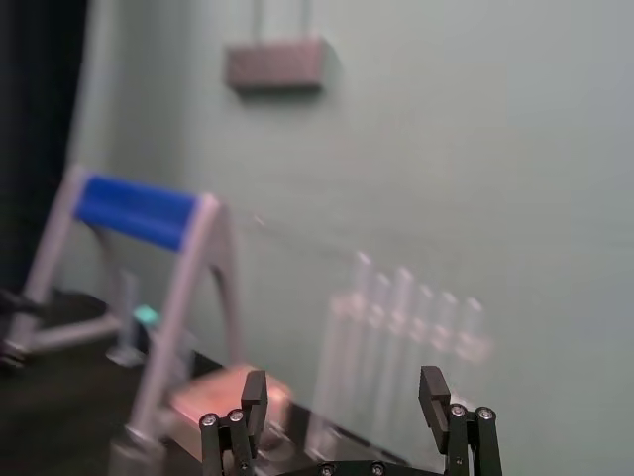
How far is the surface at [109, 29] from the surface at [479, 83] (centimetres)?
112.9 cm
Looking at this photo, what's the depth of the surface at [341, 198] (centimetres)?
Maybe 78.3 cm.
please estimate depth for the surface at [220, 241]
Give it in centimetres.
Close to 45.7 cm.
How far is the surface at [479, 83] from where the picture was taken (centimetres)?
It's 62.9 cm away.
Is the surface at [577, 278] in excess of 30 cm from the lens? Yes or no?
yes
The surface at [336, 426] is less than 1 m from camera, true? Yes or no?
yes
